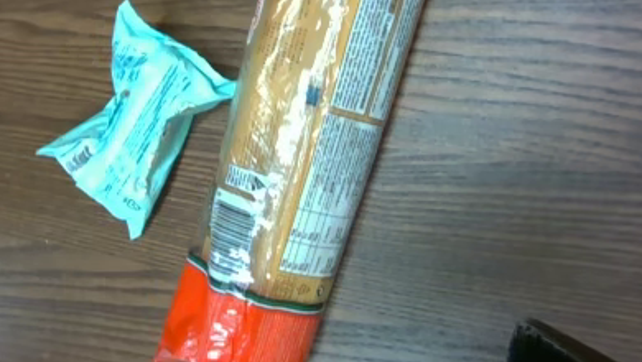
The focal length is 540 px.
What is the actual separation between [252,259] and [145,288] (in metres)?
0.115

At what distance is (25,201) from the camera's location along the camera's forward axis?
0.363 m

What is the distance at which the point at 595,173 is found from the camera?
263mm

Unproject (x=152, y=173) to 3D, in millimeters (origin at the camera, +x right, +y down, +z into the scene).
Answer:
(-100, -4, 307)

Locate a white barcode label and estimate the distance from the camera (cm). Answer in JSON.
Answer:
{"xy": [237, 214], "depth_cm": 26.2}

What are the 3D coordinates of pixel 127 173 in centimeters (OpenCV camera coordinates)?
(-11.4, -0.4, 30.3)

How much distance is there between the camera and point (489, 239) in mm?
278

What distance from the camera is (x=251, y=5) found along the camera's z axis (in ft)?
0.994

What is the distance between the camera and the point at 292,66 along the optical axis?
24.9cm

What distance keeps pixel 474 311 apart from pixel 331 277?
0.238 feet

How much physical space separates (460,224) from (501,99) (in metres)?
0.065

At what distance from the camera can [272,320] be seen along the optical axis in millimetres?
271

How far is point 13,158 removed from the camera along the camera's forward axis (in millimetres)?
363

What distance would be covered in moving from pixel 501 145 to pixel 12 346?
1.191 ft

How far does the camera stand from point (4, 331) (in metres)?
0.379

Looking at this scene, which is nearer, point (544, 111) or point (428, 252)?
point (544, 111)

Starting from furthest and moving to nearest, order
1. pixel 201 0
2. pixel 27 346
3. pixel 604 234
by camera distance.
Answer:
1. pixel 27 346
2. pixel 201 0
3. pixel 604 234

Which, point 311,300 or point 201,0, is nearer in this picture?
point 311,300
